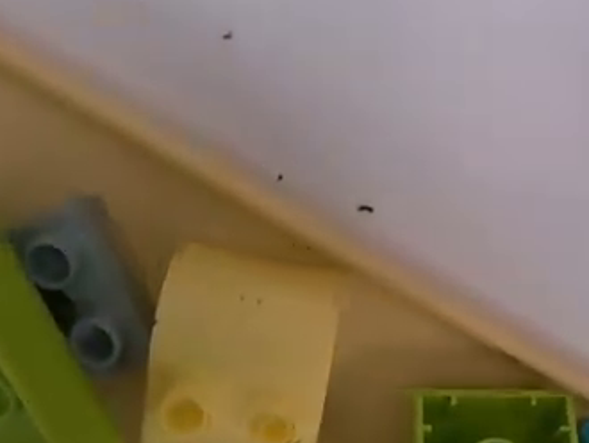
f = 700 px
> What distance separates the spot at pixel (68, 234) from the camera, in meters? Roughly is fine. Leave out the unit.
0.13
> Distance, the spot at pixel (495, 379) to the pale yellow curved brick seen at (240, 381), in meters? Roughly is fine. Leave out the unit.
0.05
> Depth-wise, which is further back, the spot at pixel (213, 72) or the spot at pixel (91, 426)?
spot at pixel (213, 72)
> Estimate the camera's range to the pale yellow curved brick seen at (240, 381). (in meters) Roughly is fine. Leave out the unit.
0.12
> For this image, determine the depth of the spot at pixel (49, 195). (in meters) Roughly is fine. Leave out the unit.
0.14
